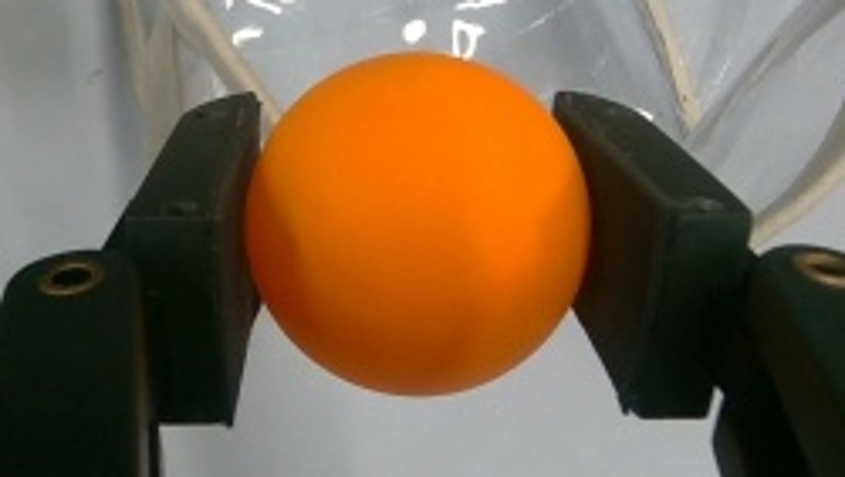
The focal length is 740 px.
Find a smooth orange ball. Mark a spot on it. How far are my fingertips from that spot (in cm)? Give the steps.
Where the fingertips would meet: pixel (411, 211), depth ~ 11.2 cm
Smooth orange ball: pixel (417, 204), depth ~ 8.5 cm
Ahead = object depth - fingertip depth = 8.5 - 11.2 = -2.7 cm
Right of the fingertips ~ -0.2 cm
Down from the fingertips ~ -0.2 cm
Straight-line distance = sqrt(ahead**2 + right**2 + down**2) = sqrt((-2.7)**2 + (-0.2)**2 + (-0.2)**2) = 2.7 cm
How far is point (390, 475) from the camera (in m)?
0.301
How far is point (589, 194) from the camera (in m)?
0.095
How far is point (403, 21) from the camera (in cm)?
35.7
